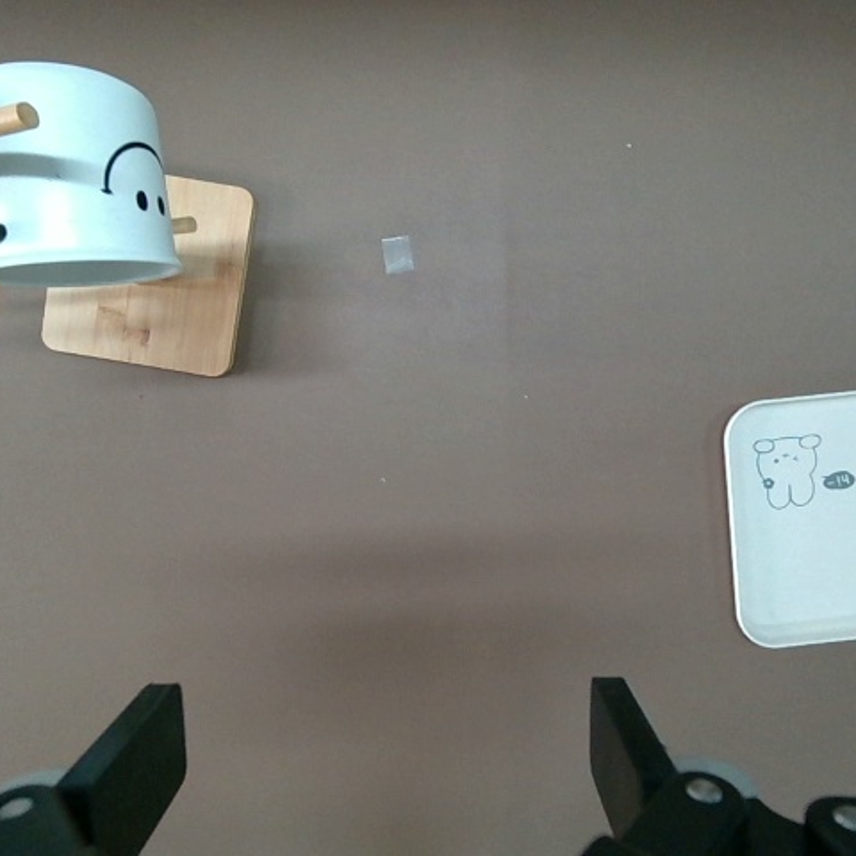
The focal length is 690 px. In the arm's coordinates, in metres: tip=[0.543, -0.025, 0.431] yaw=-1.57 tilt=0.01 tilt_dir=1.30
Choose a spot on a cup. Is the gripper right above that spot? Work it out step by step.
Cup: pixel (66, 197)
Spot straight below the gripper: (426, 464)
Gap right in the picture ~ -0.147 m
Gap up in the picture ~ 0.157 m
Picture right, in the arm's axes = (cos(yaw), sin(yaw)) = (cos(-1.57), sin(-1.57)) = (0.001, -1.000)
Picture up, in the arm's axes = (-sin(yaw), cos(yaw)) = (1.000, 0.001)
Move = gap right * picture right + gap up * picture up = -0.147 * (0.001, -1.000) + 0.157 * (1.000, 0.001) = (0.157, 0.147) m
Goal = tip + move = (0.543, -0.025) + (0.157, 0.147) = (0.700, 0.122) m
Length of the move = sqrt(0.157**2 + 0.147**2) = 0.215 m
Lined up (within 0.02 m)? 0.215 >= 0.02, so no
